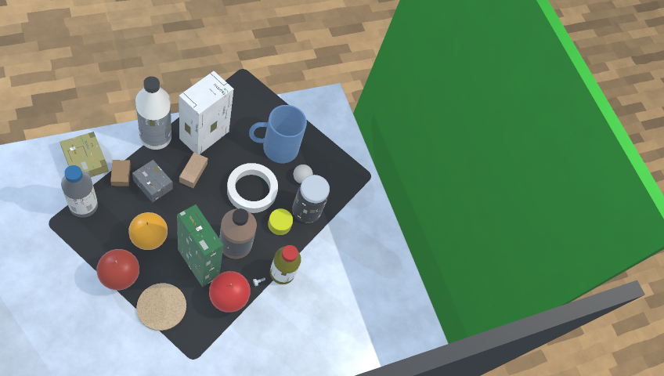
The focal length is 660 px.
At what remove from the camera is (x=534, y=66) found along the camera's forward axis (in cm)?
103.7

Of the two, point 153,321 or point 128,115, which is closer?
point 153,321

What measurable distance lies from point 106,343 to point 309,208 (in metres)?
0.465

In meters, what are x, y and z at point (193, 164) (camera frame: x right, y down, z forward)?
(-0.294, -0.051, 1.397)

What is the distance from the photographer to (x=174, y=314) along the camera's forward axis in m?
1.270

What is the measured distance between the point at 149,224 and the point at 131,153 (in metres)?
0.213

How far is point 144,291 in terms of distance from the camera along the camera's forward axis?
4.196 ft

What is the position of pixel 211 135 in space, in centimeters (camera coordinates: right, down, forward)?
(-25.9, -11.2, 141.7)

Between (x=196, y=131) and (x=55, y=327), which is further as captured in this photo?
(x=196, y=131)

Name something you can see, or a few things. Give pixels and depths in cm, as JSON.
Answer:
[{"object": "box", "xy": [199, 244], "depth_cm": 116.0}, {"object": "jar", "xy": [311, 199], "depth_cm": 131.5}, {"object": "cylinder", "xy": [280, 222], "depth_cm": 137.5}, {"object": "ball", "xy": [301, 172], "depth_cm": 142.2}]

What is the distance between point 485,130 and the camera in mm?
1207

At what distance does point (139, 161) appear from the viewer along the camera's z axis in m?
1.403

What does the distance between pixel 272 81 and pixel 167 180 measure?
1142 mm

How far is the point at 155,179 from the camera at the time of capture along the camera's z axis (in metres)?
1.352

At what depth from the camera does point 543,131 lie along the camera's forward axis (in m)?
1.052

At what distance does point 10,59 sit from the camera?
2254 millimetres

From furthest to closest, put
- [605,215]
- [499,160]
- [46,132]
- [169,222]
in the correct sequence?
[46,132] → [169,222] → [499,160] → [605,215]

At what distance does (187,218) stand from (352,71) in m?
1.472
